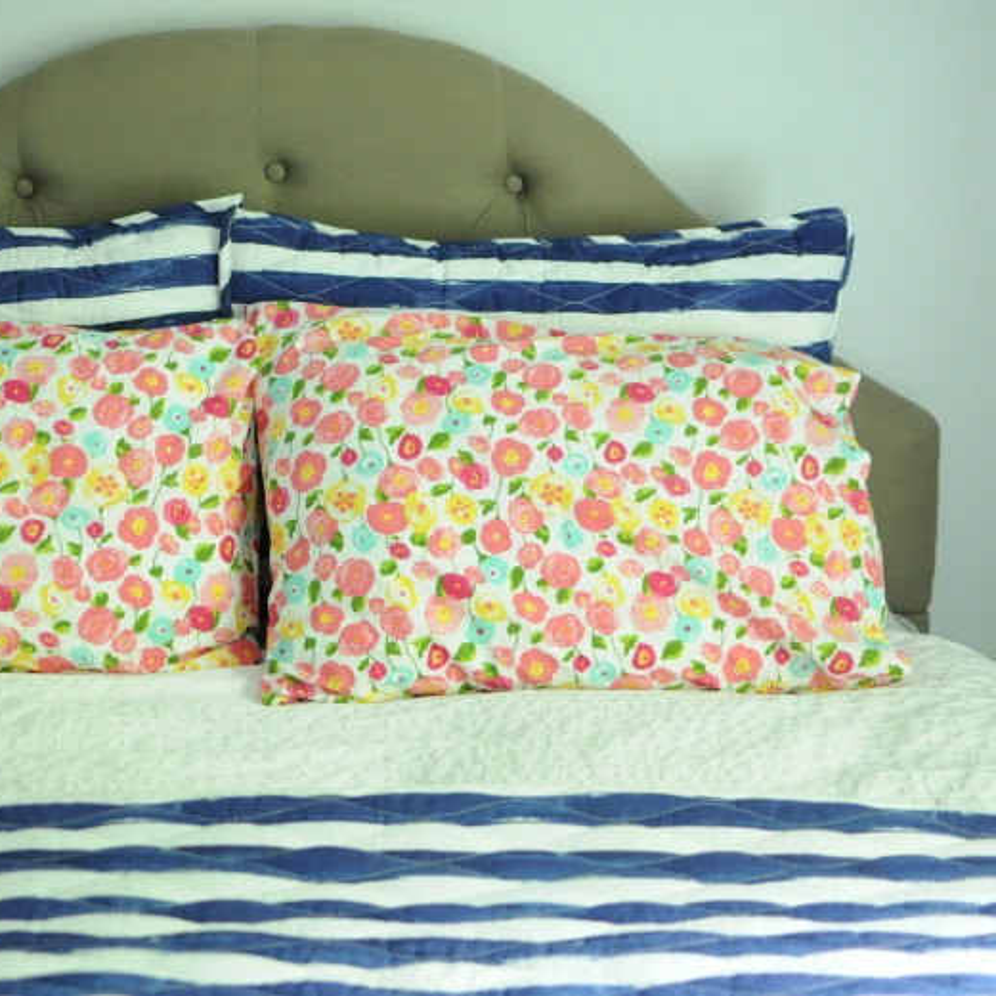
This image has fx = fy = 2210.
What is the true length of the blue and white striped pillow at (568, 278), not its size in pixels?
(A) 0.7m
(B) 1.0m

A

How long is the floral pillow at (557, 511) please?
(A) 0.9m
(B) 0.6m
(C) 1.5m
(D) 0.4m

B

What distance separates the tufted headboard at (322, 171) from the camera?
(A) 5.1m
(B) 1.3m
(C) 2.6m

C

